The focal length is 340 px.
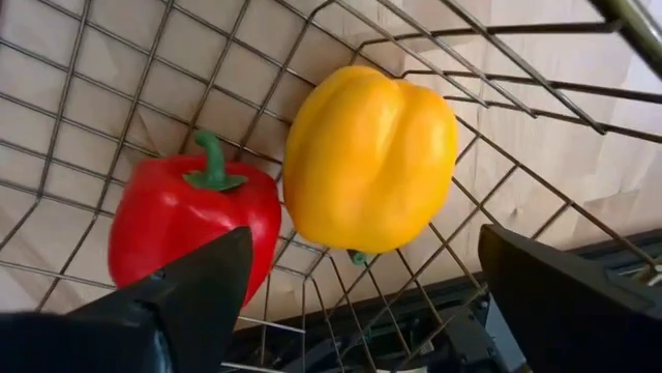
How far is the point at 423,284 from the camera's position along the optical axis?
0.931ft

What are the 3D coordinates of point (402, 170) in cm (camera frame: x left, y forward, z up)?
(-2.8, 13.4, 0.7)

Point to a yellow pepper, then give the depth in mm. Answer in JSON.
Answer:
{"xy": [369, 159], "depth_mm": 132}

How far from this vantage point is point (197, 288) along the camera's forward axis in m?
0.072

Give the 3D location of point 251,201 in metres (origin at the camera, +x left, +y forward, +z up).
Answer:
(0.035, 0.147, -0.006)

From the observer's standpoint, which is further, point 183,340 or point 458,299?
point 458,299

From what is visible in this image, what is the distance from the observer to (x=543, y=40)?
187 mm

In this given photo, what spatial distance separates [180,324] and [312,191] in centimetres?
8.0

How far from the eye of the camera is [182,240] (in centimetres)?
12.8

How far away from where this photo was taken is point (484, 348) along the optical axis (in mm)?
232

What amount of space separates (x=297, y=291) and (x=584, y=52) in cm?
24.8

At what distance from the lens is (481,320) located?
0.863 feet

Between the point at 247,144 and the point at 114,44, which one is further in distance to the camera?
the point at 247,144

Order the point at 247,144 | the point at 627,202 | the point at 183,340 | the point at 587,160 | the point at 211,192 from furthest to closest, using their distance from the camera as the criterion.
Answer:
the point at 627,202
the point at 587,160
the point at 247,144
the point at 211,192
the point at 183,340

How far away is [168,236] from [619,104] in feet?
0.902

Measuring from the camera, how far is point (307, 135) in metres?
0.141

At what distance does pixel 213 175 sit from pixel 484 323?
0.784 feet

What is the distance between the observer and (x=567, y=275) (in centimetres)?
7.2

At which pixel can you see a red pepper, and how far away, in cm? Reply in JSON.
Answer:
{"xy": [191, 220], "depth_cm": 12.9}
